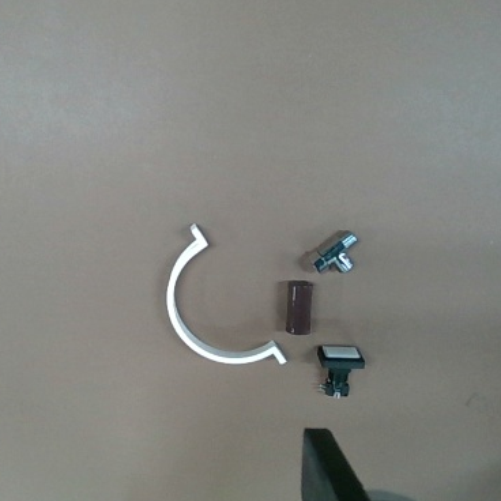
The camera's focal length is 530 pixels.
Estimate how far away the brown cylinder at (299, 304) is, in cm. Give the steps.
Physical size ≈ 6.4 cm
Endpoints: (298, 334), (300, 281)
Size in pixels = sqrt((300 - 298)^2 + (334 - 281)^2) = 53 px
Distance = focal length * physical size / size in pixels = 530 * 6.4 / 53 = 64.0 cm
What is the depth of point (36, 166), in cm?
63.5
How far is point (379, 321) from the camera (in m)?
0.646
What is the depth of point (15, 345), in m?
0.678
